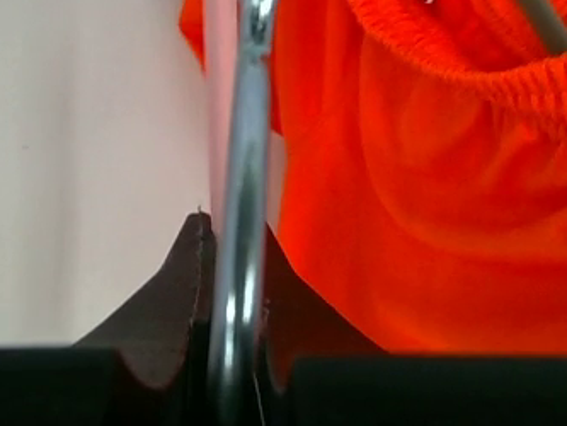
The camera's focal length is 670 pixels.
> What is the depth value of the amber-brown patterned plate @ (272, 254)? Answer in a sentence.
I can't find the amber-brown patterned plate in this picture.
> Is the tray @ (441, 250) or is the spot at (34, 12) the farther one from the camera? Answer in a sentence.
I'd need a view that shows the tray, and this one doesn't.
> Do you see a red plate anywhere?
no
